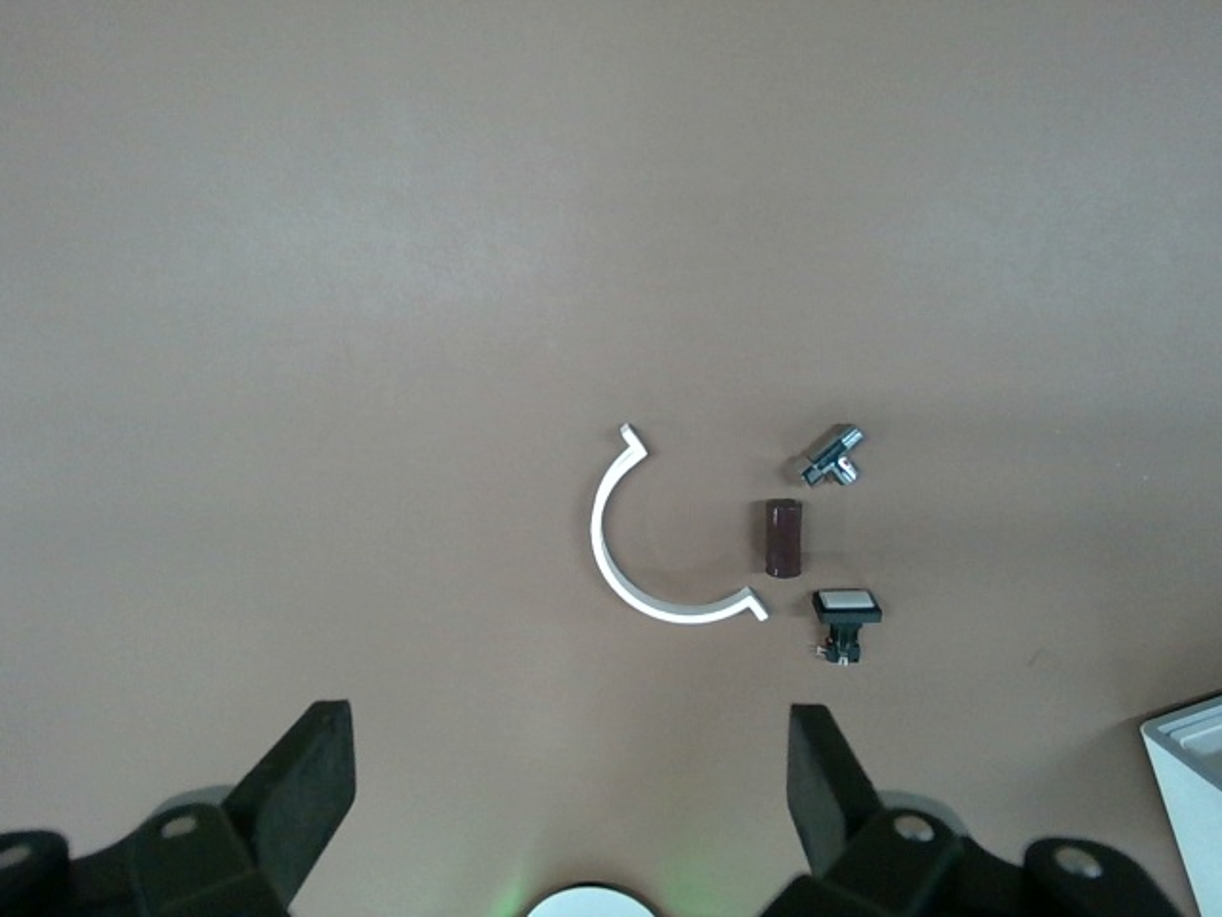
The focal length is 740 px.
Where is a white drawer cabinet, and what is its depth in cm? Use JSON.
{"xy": [1196, 767], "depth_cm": 58.1}
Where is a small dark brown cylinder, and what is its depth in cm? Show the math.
Pixel: (781, 537)
Edge pixels: (783, 499), (783, 577)
Size in the image = 577 - 499 = 78 px
Physical size: about 6.6 cm
Depth = focal length * physical size / size in the image = 740 * 6.6 / 78 = 62.6 cm
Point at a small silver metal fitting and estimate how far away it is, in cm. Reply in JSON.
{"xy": [833, 455], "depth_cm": 60.0}
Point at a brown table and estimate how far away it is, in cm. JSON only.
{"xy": [344, 287], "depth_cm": 60.2}
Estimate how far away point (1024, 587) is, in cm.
63.4
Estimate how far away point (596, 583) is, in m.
0.646
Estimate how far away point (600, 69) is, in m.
0.563
